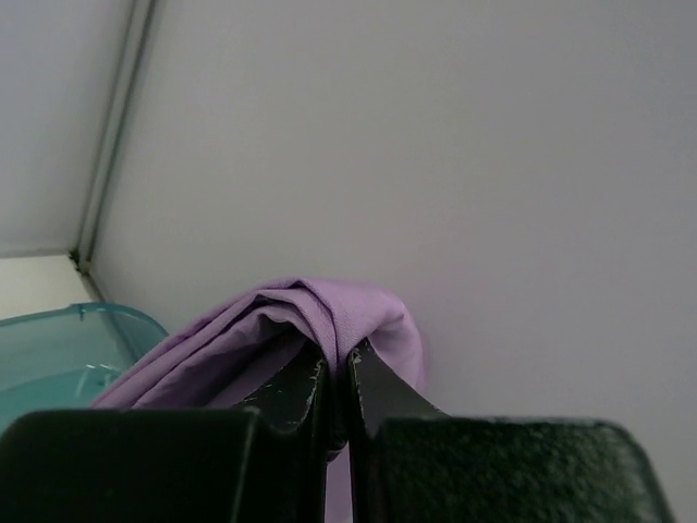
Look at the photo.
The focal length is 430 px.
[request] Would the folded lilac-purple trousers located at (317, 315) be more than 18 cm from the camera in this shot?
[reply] no
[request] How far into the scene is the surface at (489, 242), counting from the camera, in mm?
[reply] 312 mm
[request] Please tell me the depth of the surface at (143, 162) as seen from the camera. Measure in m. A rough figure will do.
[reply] 0.60 m
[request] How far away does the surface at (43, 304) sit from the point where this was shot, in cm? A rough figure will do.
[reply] 59 cm
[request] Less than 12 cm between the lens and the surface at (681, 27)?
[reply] no
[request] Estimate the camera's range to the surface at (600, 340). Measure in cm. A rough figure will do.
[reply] 27 cm
